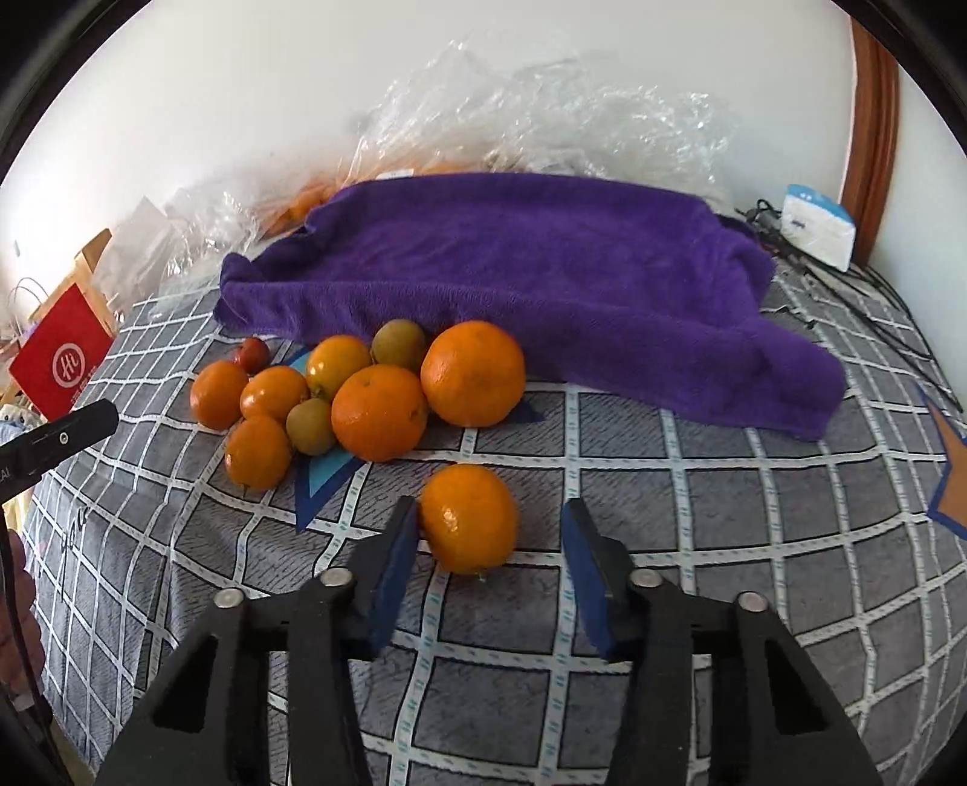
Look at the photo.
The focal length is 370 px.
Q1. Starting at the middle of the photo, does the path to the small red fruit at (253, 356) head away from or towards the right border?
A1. away from

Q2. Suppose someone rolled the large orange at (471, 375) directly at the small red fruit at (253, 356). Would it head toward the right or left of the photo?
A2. left

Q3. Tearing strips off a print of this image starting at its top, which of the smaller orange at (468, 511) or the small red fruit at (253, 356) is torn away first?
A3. the small red fruit

